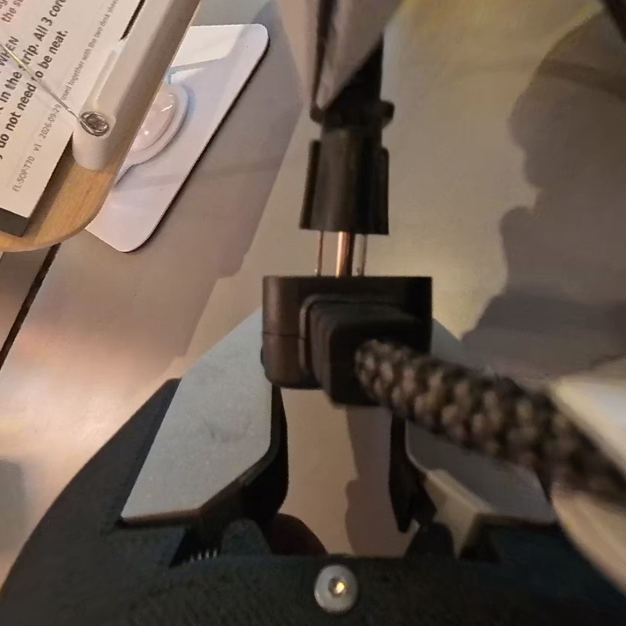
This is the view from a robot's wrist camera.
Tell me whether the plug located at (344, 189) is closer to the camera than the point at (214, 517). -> No
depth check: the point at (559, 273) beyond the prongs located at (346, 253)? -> Yes
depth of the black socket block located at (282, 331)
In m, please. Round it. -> 0.08 m
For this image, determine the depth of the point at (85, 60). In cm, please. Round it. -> 21 cm
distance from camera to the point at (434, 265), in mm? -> 180 mm
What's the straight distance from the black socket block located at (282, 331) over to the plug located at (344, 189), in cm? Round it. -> 4 cm
